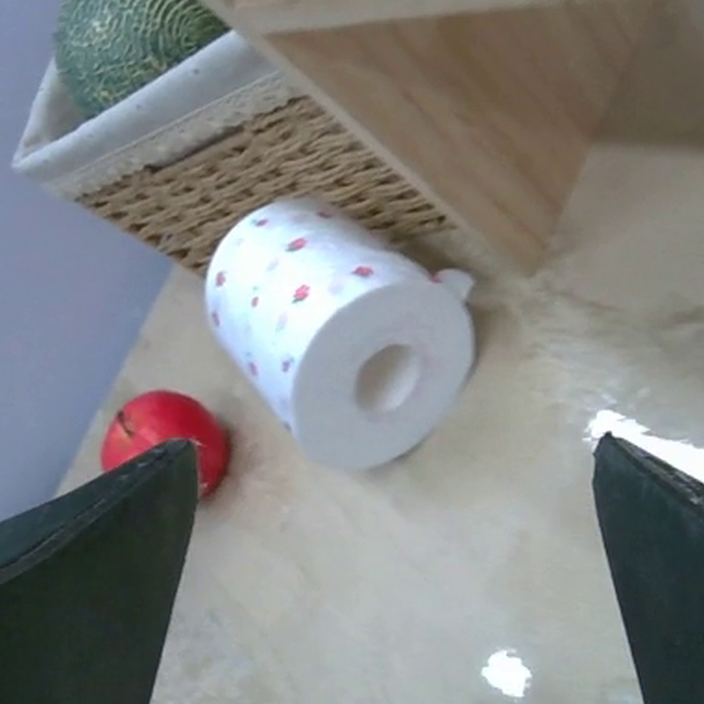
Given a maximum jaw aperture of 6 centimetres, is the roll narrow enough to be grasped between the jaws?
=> Nope.
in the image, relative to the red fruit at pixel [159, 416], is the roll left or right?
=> Right.
